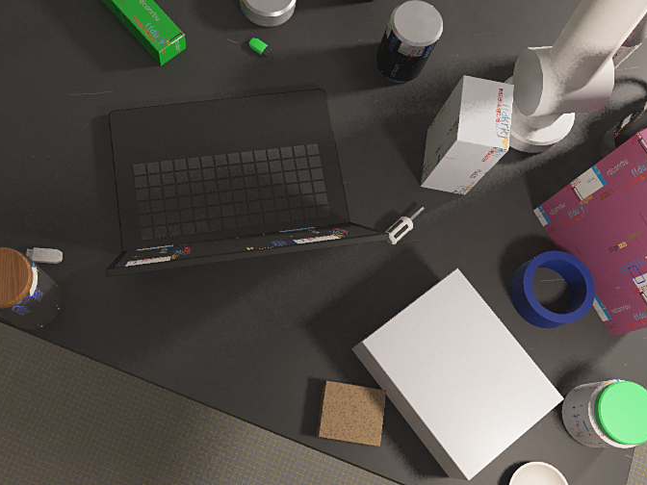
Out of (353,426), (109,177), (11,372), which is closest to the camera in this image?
(353,426)

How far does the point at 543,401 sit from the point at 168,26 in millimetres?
723

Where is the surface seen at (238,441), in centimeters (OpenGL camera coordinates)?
(-21.0, -49.0, -175.3)

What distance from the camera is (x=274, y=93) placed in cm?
104.6

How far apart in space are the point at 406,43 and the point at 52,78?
1.672 feet

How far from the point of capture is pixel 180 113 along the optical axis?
1.02 meters

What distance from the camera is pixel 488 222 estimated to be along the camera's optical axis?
1.05 meters

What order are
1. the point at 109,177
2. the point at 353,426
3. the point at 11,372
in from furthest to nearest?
1. the point at 11,372
2. the point at 109,177
3. the point at 353,426

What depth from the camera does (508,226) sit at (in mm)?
1051

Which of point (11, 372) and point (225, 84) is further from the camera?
point (11, 372)

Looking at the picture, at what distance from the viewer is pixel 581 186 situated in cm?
93.4

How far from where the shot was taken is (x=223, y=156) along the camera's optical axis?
1008 millimetres

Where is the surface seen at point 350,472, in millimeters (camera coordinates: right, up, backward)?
(67, -566, -1771)

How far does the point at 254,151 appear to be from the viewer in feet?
3.33

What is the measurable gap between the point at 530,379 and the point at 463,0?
60.2cm

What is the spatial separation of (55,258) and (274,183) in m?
0.32

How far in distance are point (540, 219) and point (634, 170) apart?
0.23 meters

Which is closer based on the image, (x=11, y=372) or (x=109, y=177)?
(x=109, y=177)

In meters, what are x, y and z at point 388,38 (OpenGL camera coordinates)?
(0.091, 0.288, -1.013)

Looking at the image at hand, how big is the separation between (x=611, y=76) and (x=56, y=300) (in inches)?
30.65

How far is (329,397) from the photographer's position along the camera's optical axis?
0.93 metres

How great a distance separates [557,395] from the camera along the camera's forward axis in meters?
0.91

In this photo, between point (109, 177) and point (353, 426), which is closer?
point (353, 426)
